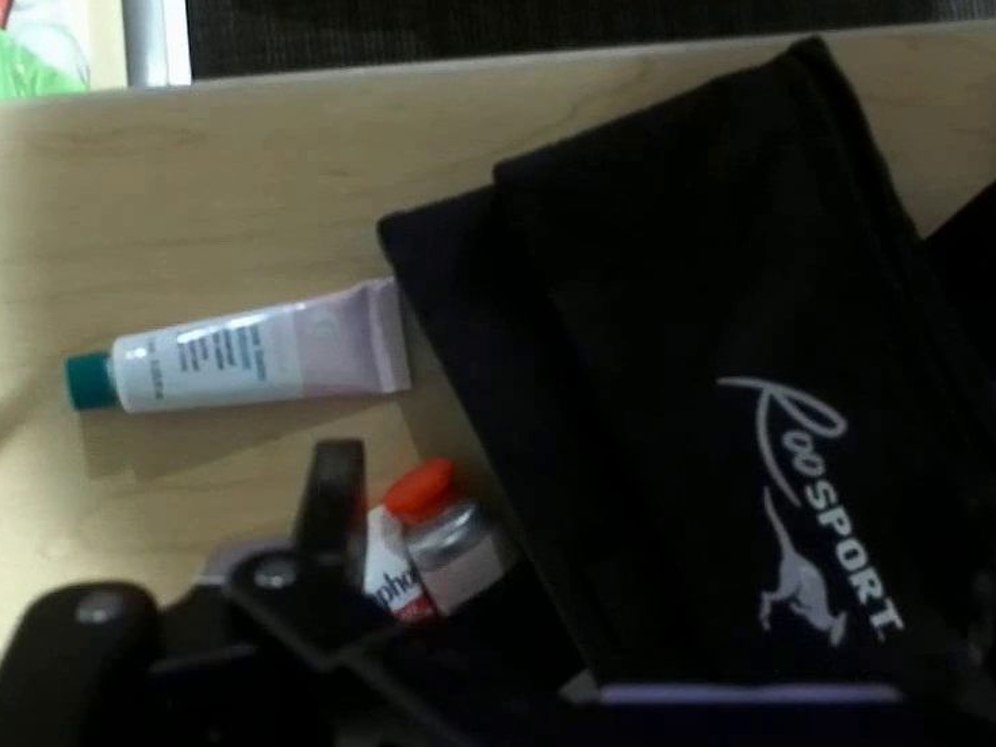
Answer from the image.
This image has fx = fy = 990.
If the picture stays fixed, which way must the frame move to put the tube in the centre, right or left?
left
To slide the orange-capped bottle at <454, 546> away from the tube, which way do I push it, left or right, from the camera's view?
right
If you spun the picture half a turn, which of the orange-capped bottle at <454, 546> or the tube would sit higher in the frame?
the orange-capped bottle
